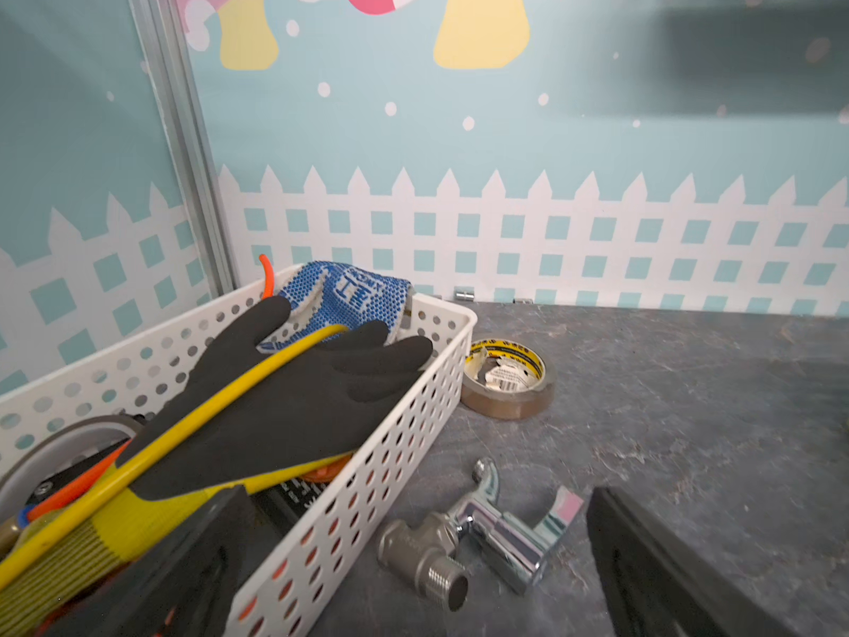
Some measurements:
The remaining forward travel before the fingers are even with the tape roll at (508, 390) is 20 cm.
The white tool basket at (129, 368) sits 26 cm from the gripper's fingertips.
Seen from the wrist camera, the tape roll at (508, 390) is offset from the fingertips by 9 cm right.
